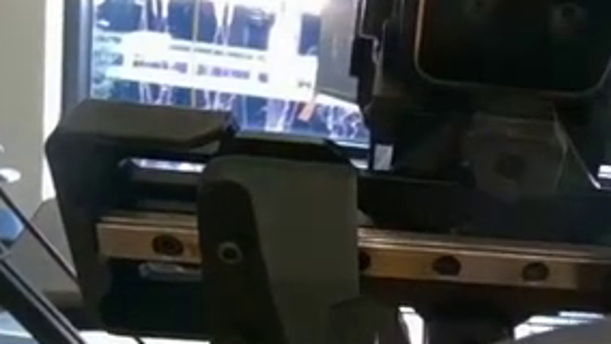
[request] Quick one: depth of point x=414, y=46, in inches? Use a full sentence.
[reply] Point x=414, y=46 appears at a camera distance of 5.8 inches.
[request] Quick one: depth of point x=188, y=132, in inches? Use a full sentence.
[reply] Point x=188, y=132 appears at a camera distance of 5.7 inches.
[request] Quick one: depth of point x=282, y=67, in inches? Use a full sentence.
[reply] Point x=282, y=67 appears at a camera distance of 134.3 inches.
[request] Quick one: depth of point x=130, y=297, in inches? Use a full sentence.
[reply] Point x=130, y=297 appears at a camera distance of 6.7 inches.
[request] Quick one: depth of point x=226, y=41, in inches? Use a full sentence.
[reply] Point x=226, y=41 appears at a camera distance of 135.1 inches.
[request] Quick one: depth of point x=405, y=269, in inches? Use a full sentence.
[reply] Point x=405, y=269 appears at a camera distance of 5.9 inches.
